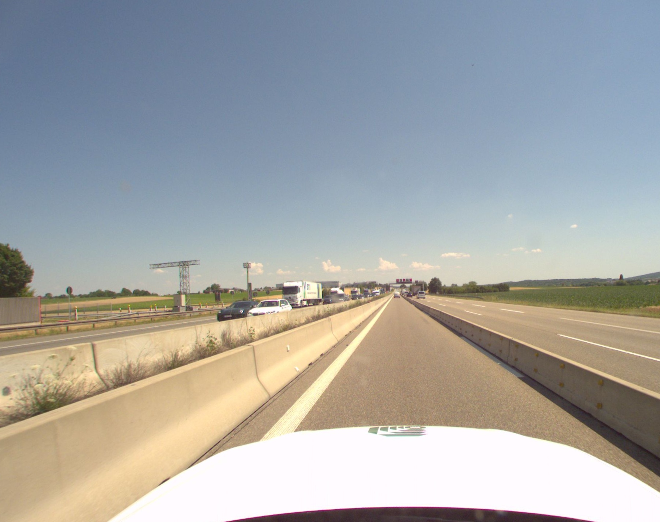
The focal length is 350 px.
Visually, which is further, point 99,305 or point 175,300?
point 99,305

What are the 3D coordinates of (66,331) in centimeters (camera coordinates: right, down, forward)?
(-1699, 474, 2664)

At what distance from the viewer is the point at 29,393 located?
5.46 meters

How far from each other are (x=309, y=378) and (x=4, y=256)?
6626 cm

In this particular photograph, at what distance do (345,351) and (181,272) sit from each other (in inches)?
1688

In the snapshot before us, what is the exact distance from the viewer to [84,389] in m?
5.58

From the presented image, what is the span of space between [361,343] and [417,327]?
5087mm

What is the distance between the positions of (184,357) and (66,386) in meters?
2.75

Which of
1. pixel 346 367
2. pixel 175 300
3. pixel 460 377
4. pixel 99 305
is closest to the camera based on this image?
pixel 460 377

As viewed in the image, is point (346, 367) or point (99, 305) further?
point (99, 305)

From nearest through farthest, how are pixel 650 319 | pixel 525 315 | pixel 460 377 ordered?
pixel 460 377, pixel 650 319, pixel 525 315

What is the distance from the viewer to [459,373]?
618cm

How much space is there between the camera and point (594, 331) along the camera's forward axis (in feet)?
38.7

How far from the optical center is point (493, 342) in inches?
321

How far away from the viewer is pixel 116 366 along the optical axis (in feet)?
22.9

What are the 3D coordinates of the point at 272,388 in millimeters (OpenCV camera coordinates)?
(-813, 1894, 5408)

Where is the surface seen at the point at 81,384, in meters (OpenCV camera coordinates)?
(-3.47, 1.77, 5.65)

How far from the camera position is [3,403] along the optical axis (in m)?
5.05

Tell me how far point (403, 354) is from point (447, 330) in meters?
5.96

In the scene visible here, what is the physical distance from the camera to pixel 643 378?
512 centimetres

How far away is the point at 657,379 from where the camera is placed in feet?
16.5

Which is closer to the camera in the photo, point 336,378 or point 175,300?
point 336,378

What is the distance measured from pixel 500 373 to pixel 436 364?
55.4 inches
